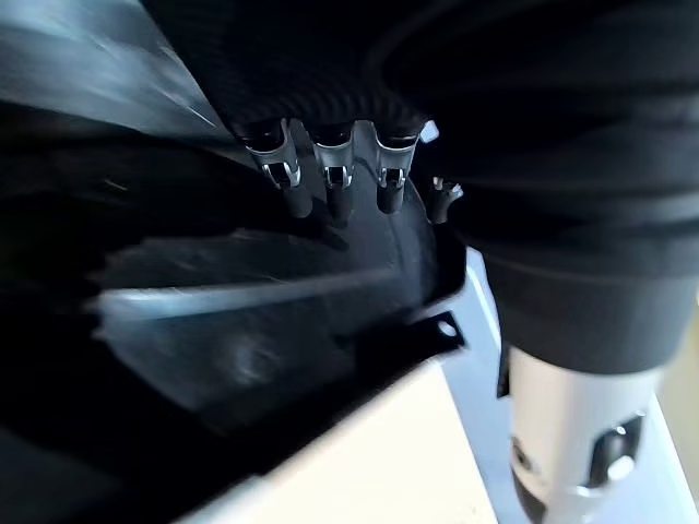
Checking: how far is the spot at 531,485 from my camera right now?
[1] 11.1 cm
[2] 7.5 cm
1
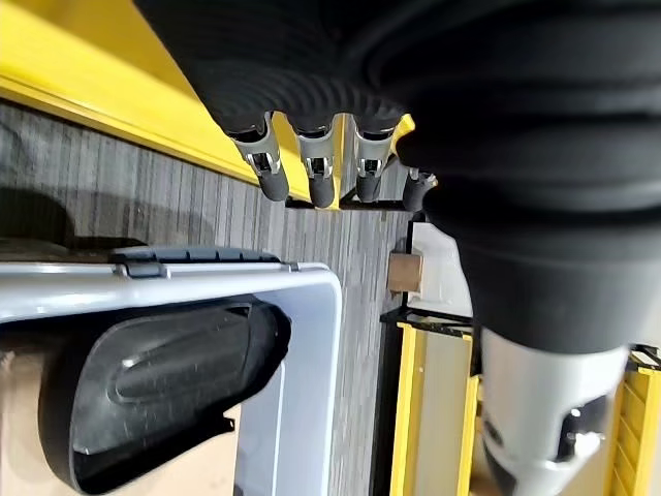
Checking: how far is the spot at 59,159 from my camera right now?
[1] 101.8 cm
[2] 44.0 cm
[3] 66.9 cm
2
